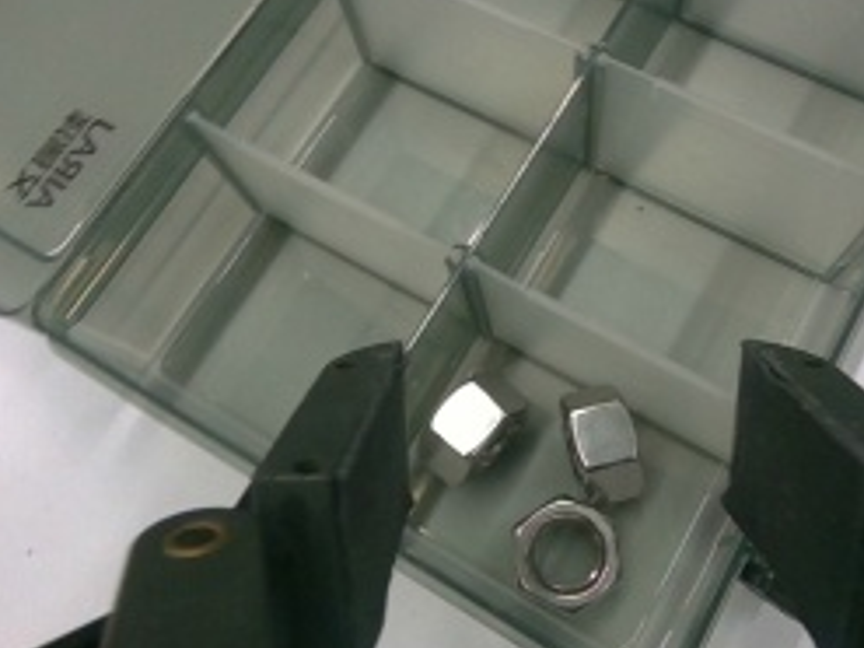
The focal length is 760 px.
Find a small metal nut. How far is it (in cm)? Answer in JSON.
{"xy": [592, 408], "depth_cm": 15.6}
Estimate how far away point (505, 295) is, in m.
0.14
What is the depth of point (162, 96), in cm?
19.4
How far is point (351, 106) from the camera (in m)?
0.19
